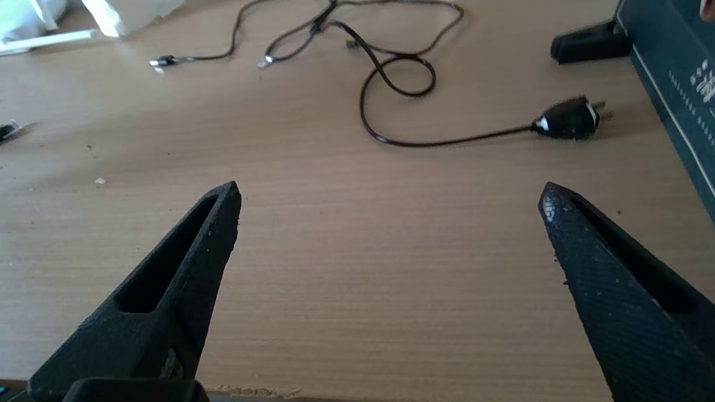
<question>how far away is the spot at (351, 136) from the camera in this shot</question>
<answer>Approximately 0.345 m</answer>
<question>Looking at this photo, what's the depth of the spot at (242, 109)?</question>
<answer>Approximately 0.400 m</answer>
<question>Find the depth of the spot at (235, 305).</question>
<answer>Approximately 0.270 m</answer>
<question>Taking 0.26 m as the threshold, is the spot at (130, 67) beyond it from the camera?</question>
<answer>Yep</answer>
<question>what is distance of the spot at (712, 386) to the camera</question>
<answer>Approximately 0.061 m</answer>
